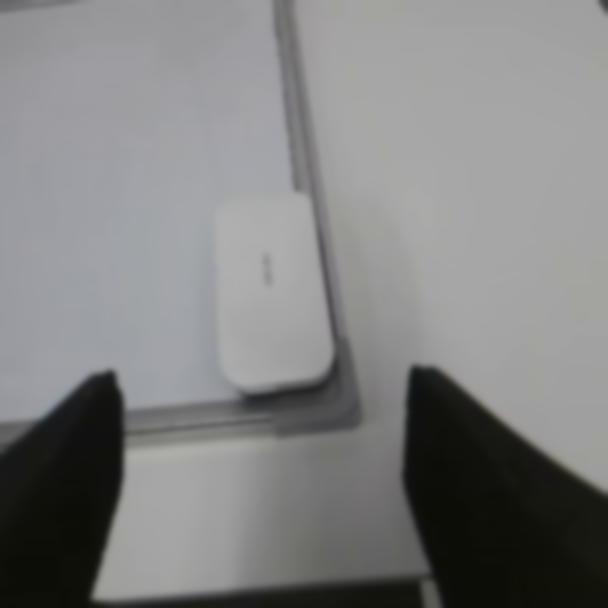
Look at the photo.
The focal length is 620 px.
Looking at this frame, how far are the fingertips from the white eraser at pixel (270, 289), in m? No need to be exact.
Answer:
Estimated at 0.23 m.
